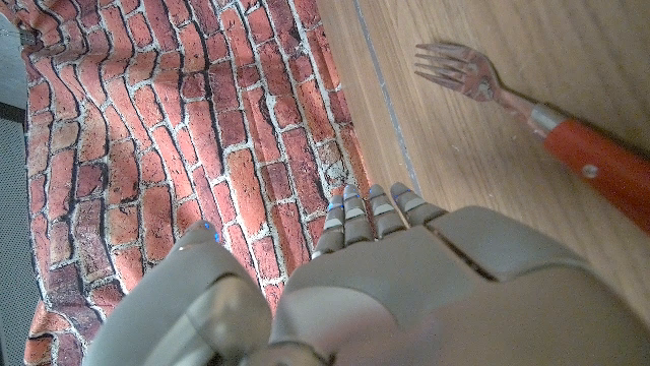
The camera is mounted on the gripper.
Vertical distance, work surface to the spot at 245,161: 273 mm
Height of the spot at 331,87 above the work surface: 22 mm
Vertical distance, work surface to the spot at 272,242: 251 mm
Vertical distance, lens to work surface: 109 mm
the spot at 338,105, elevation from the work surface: 17 mm
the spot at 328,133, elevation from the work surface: 65 mm
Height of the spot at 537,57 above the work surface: 0 mm
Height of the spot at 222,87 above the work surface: 293 mm
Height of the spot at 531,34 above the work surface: 0 mm
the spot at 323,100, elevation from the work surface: 51 mm
